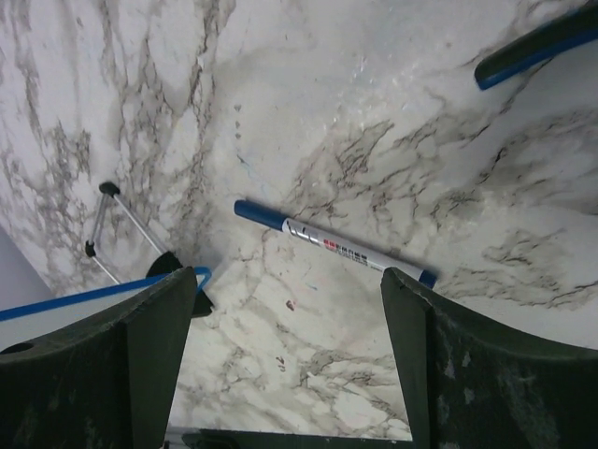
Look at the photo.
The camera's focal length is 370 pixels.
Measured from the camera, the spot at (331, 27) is 6.8 in away.
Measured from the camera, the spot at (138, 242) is 15.8 in away.
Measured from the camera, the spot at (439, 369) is 3.3 in away.
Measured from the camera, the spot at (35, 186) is 20.2 in away.
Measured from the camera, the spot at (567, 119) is 5.4 in away.
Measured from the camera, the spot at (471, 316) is 3.8 in away.
